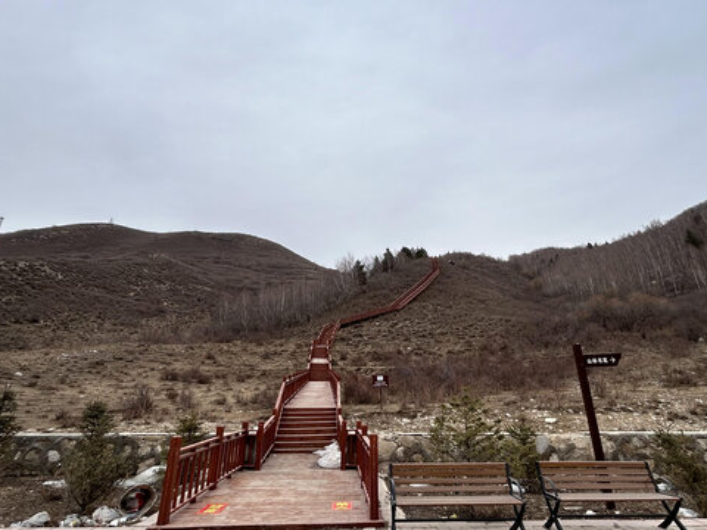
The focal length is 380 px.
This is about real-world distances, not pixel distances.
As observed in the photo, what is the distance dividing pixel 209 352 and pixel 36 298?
3425 centimetres

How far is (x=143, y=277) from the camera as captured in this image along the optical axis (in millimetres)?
69124

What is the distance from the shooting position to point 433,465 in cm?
604

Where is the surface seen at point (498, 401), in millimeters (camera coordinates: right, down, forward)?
(5444, 5090, 14079)

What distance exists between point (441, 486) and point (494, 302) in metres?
41.4

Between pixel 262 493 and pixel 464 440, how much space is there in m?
4.25

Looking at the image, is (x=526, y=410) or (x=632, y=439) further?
(x=526, y=410)

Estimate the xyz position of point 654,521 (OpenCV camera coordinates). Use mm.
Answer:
(4994, 4256, 6120)

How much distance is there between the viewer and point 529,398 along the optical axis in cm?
1411

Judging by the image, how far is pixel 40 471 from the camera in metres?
11.4

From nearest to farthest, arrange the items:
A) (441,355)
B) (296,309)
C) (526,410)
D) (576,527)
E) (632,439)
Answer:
1. (576,527)
2. (632,439)
3. (526,410)
4. (441,355)
5. (296,309)

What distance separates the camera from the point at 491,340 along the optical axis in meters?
28.0

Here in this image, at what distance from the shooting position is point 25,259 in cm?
5971

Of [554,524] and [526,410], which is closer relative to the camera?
[554,524]

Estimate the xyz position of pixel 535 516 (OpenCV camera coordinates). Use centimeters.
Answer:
(348, 478, 715)

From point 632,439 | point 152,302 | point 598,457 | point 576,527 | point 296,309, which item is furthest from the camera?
point 152,302

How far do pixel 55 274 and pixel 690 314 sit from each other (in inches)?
2902

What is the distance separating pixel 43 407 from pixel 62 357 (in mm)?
12581

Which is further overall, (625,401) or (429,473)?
(625,401)

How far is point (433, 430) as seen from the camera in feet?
29.1

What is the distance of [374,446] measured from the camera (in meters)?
6.04

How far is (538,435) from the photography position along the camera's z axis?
401 inches

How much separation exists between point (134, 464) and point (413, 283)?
141 ft
